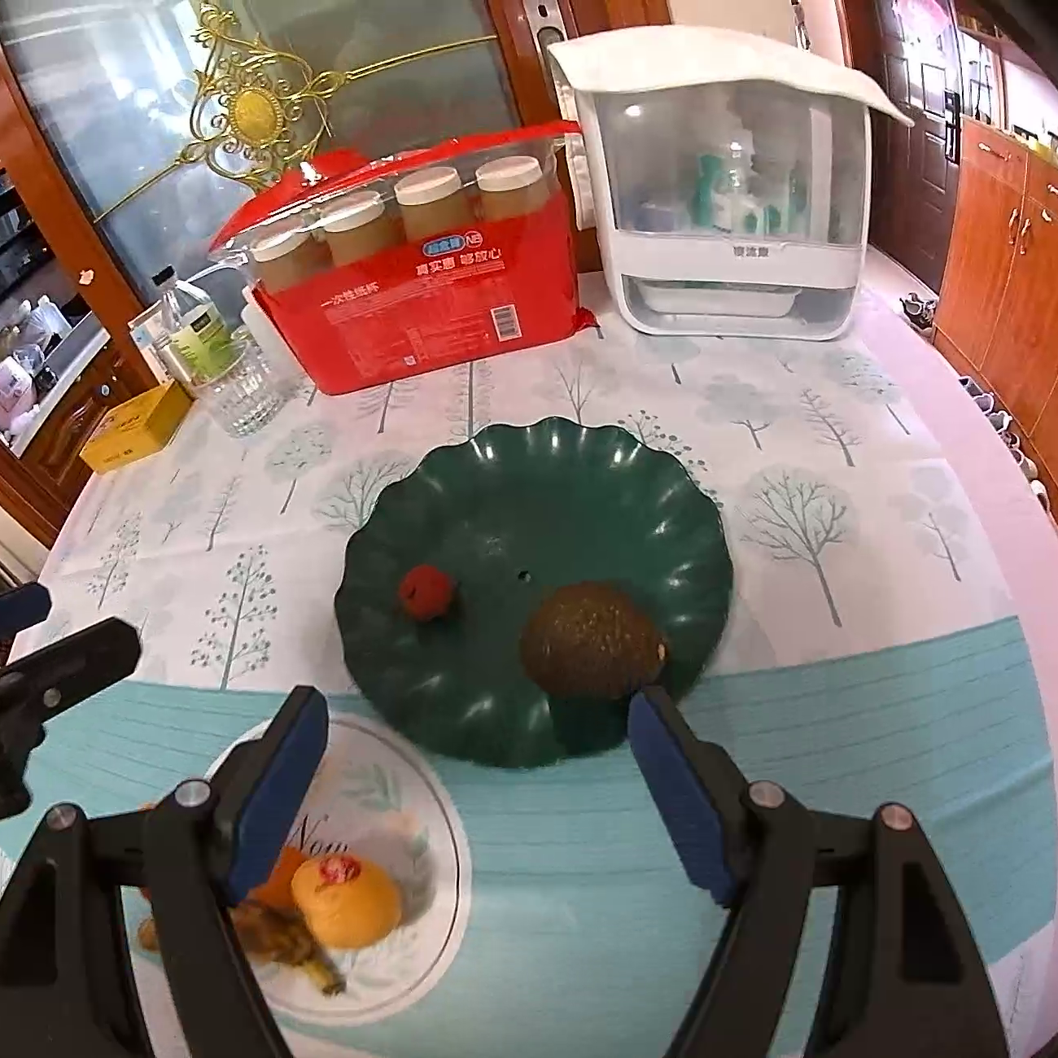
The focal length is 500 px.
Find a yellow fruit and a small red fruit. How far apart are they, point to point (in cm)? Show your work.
Yellow fruit: pixel (346, 899), depth ≈ 18.4 cm
Small red fruit: pixel (426, 592), depth ≈ 29.0 cm
Gap across the image ≈ 14.1 cm
Depth gap = 29.0 - 18.4 = 10.6 cm
Total distance = √(gap across the image² + depth gap²) = √(14.1² + 10.6²) = 17.6 cm
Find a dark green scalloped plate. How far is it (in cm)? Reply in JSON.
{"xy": [557, 464], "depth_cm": 34.2}
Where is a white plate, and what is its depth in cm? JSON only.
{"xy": [411, 781], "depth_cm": 25.9}
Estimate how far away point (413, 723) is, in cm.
25.5
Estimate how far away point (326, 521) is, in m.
0.39
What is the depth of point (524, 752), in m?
0.24
